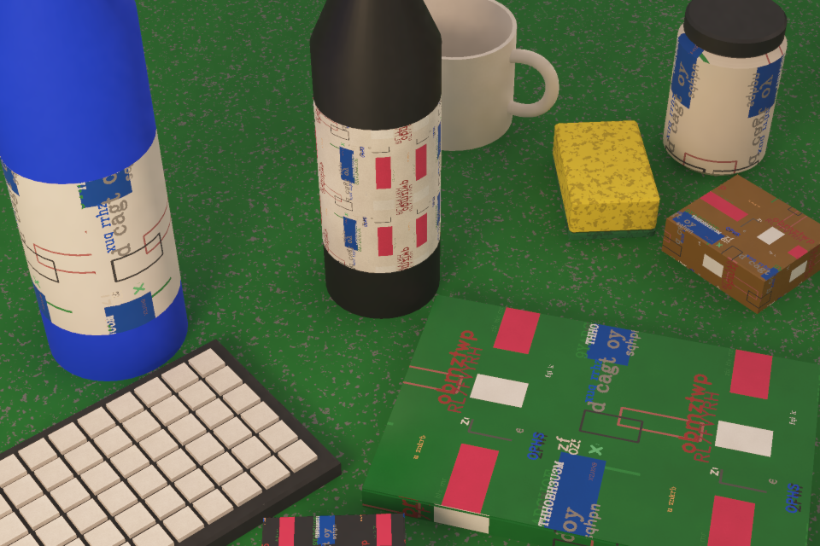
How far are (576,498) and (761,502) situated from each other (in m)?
0.101

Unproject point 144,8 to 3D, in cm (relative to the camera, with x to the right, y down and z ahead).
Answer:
(-22.6, -22.6, 117.5)

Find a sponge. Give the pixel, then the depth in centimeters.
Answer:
(605,180), 93.9 centimeters

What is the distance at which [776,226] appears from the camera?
909 millimetres

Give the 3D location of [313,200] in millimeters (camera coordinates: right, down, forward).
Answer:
(-69, -52, 981)

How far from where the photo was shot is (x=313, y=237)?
95.0cm

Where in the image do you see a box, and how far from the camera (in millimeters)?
(745, 242), 897 millimeters

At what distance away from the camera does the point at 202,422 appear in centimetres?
80.6

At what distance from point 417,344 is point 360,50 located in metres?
0.204

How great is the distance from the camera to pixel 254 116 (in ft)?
3.466

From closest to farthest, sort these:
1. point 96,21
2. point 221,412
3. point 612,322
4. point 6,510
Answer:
point 96,21 < point 6,510 < point 221,412 < point 612,322

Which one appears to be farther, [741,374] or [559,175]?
[559,175]

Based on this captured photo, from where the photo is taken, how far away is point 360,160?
2.642 feet

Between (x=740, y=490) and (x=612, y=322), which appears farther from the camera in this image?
(x=612, y=322)

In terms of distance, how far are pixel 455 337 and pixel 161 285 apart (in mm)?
182

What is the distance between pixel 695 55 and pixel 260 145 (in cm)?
32.3

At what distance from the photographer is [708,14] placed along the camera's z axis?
94.2 cm

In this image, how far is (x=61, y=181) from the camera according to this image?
0.745m

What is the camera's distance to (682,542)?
0.739 metres
